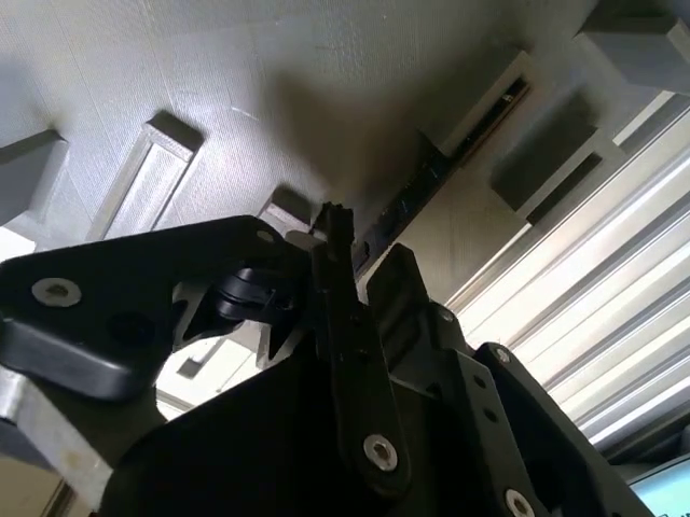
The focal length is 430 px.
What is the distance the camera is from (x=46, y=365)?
0.201 ft

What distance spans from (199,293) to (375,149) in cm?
8.7

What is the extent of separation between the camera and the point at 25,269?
0.07 metres

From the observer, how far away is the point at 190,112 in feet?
0.47

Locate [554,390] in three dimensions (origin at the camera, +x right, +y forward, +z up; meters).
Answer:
(0.116, 0.233, -0.073)

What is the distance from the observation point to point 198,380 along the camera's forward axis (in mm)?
216

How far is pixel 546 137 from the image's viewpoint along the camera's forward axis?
14.8 centimetres

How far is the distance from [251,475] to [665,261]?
0.21 meters

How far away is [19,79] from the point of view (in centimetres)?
13.5

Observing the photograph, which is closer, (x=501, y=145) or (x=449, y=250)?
(x=501, y=145)

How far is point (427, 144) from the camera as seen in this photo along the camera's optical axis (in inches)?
5.98

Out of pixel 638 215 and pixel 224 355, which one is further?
pixel 224 355

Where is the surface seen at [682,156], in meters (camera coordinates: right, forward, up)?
(0.134, 0.167, 0.040)

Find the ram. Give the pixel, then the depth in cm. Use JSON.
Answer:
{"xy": [426, 183], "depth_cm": 14.8}

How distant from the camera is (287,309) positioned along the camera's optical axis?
11.0cm

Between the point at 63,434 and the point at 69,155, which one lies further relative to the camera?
the point at 69,155

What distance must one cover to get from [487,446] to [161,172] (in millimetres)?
130

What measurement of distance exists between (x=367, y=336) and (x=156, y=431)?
42mm
